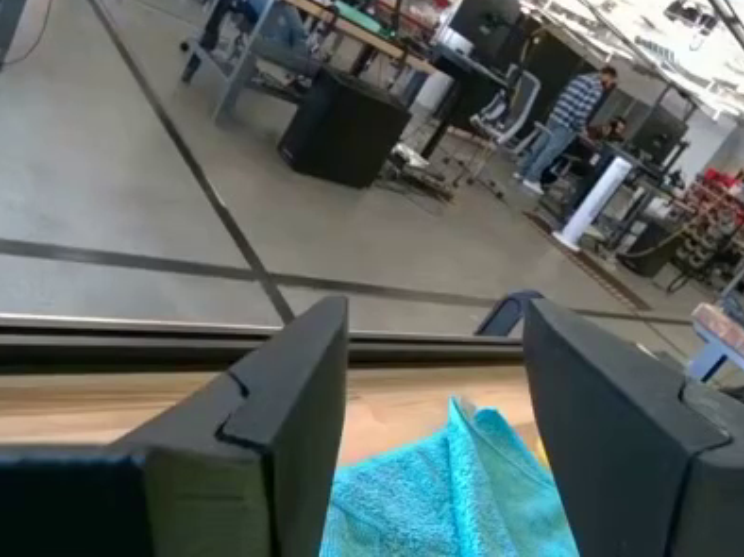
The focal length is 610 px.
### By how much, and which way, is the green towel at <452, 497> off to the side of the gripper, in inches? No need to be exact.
1 in to the right.

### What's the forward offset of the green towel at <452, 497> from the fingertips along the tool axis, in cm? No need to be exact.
20 cm.

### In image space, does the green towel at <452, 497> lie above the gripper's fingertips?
No.

